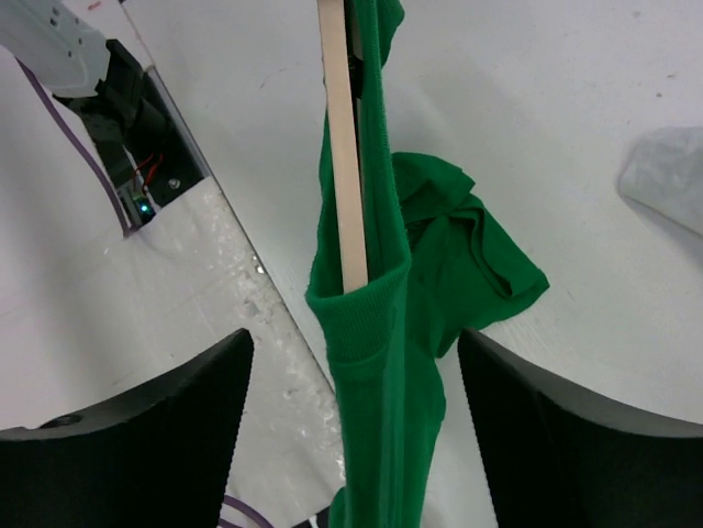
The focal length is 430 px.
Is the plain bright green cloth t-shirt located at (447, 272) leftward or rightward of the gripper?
right

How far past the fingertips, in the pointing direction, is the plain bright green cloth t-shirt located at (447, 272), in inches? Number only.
9.0

